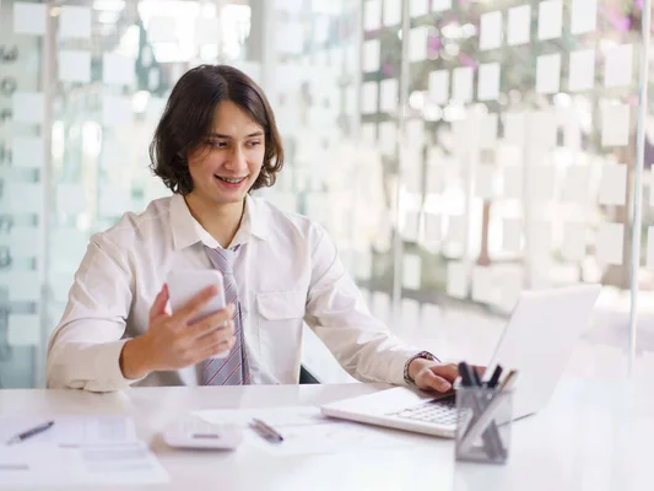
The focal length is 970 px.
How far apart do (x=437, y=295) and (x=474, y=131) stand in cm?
78

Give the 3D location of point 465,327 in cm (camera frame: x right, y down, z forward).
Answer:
(61, 36, 425)

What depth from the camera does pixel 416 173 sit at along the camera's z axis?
15.0 feet

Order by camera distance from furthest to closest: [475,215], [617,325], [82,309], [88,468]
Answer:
[475,215], [617,325], [82,309], [88,468]

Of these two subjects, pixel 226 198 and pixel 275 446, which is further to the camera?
pixel 226 198

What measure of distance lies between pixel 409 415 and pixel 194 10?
290 centimetres

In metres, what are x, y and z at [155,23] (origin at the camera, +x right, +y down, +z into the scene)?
(-0.73, -0.94, 4.10)

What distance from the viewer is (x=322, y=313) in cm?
241

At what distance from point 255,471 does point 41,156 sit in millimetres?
2874

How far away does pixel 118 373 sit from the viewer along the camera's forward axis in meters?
1.78

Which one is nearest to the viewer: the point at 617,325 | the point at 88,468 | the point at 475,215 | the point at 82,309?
the point at 88,468

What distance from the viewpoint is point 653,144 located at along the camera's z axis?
338 centimetres

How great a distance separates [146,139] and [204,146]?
186cm

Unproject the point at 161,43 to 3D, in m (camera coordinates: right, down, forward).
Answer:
(-0.71, -0.86, 4.11)

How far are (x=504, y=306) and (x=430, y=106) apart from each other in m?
1.04

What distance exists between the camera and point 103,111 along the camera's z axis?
404 centimetres

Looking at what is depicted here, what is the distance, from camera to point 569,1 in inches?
144

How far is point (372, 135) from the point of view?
468 cm

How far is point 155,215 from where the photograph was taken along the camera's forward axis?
2.32m

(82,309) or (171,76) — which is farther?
(171,76)

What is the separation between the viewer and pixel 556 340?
1.71m

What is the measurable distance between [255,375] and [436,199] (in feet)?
7.62

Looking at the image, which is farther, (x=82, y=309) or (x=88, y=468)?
(x=82, y=309)
